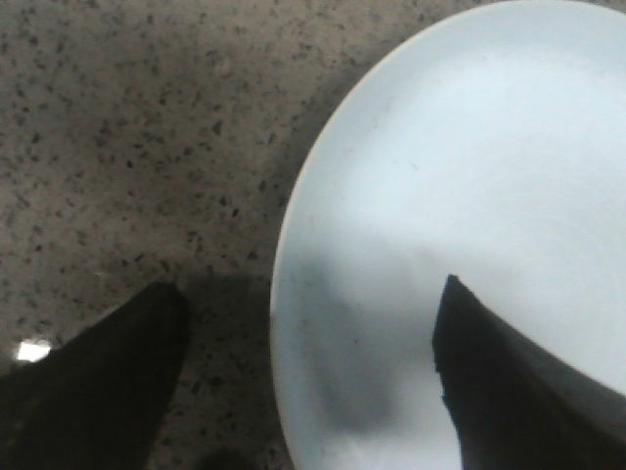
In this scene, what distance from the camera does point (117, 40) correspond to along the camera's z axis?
137mm

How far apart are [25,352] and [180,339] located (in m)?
0.04

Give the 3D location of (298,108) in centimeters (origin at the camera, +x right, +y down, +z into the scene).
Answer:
(-0.5, -3.3, 14.9)

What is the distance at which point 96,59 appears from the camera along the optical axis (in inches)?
5.32

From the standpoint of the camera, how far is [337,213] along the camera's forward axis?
0.455 feet

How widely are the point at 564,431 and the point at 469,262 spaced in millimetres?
90

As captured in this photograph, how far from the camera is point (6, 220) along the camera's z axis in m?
0.12

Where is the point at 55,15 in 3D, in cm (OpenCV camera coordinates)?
(-7.1, -5.5, 13.4)

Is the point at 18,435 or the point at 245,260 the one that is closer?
the point at 18,435

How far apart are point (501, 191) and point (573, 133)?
0.113 ft

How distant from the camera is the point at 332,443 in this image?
0.13 meters

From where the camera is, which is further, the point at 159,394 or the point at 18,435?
the point at 159,394

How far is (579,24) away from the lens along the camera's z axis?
0.16 metres

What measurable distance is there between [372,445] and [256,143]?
9.4 cm

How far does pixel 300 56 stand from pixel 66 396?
11.4cm

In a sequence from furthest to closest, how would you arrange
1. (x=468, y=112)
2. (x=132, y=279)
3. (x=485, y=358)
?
1. (x=468, y=112)
2. (x=132, y=279)
3. (x=485, y=358)

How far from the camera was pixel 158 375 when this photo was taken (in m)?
0.10

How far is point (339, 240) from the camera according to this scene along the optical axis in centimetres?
14.0

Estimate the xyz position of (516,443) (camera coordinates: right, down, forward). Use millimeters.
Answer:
(34, 39, 82)

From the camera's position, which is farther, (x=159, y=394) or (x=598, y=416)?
(x=159, y=394)

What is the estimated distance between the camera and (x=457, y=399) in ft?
0.35

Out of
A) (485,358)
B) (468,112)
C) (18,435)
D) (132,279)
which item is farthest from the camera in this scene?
(468,112)
